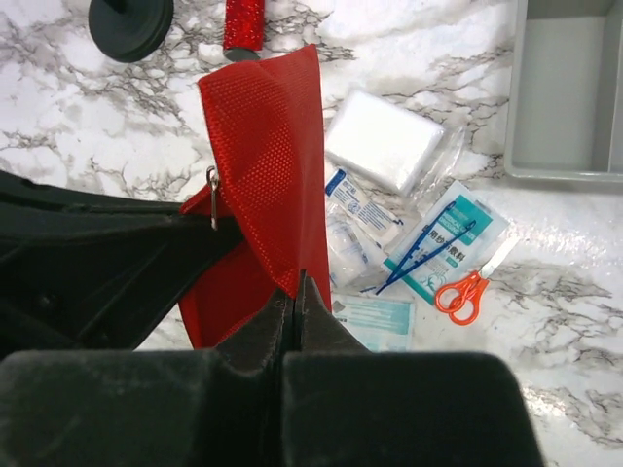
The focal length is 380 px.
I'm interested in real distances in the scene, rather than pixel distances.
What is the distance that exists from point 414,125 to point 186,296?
252 millimetres

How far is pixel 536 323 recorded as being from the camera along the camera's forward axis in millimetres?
318

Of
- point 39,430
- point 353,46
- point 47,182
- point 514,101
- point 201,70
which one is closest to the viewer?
point 39,430

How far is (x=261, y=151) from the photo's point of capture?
0.106m

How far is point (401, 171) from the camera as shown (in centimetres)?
33.5

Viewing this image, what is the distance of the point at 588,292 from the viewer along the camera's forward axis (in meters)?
0.309

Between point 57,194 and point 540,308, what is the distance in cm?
34.5

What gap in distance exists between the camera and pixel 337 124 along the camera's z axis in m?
0.360

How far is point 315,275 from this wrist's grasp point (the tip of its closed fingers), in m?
0.008

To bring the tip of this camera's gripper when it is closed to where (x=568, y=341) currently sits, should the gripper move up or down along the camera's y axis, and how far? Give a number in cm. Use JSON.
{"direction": "down", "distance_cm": 6.8}

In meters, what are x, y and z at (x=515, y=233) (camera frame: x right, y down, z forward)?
(0.173, -0.001, 0.327)

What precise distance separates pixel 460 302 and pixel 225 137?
0.294 m

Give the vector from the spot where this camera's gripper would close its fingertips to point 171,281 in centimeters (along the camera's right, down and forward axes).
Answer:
(-5.6, 0.0, 1.6)

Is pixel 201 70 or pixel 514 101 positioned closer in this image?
pixel 514 101

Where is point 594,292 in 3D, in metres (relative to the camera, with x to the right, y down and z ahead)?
(0.228, 0.046, 0.308)

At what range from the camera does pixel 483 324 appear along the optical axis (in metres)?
0.330

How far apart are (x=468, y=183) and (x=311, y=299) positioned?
0.271m

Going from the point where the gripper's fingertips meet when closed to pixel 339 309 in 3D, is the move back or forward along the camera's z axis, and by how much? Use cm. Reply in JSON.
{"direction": "forward", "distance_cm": 21.8}

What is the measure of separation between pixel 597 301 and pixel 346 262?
0.677 feet

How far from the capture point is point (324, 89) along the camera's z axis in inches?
15.14

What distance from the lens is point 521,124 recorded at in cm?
32.9

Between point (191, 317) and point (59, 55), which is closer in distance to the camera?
point (191, 317)

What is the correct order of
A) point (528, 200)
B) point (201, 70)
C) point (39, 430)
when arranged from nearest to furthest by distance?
point (39, 430), point (528, 200), point (201, 70)

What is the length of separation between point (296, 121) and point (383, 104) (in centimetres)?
25.1

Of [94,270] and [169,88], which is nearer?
[94,270]

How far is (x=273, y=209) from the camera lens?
11.0 centimetres

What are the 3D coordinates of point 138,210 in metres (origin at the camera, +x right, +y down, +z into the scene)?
(-0.071, -0.010, 0.155)
